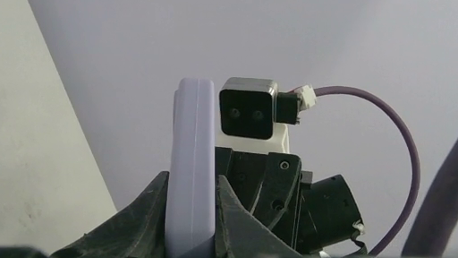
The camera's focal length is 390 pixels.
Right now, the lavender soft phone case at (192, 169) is 0.047 m from the gripper tips.
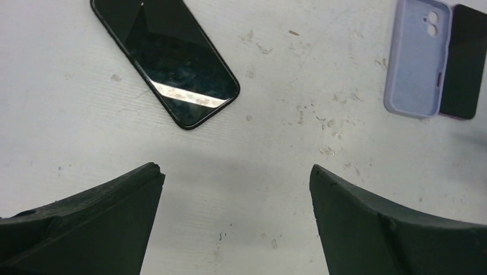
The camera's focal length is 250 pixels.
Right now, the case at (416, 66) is 0.308 m from the gripper tips.
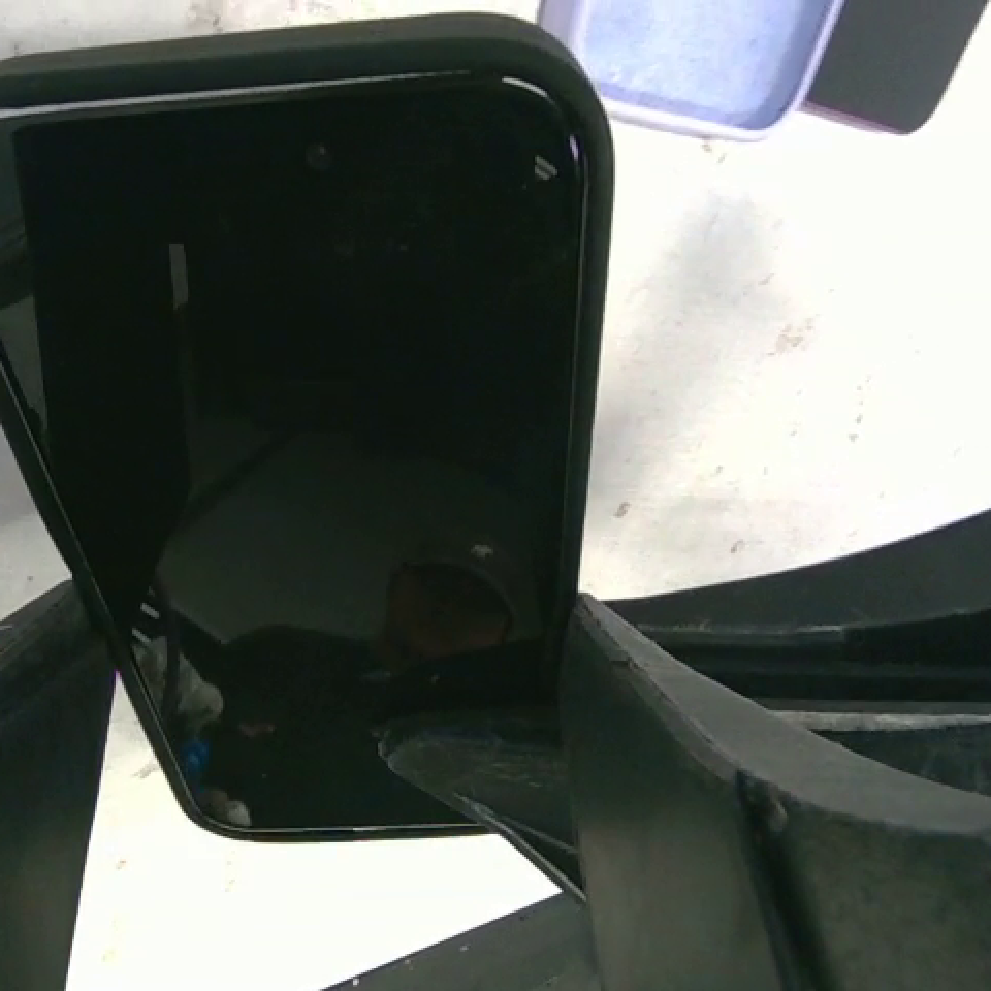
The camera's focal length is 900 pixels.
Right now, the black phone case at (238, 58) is 0.088 m from the gripper tips.
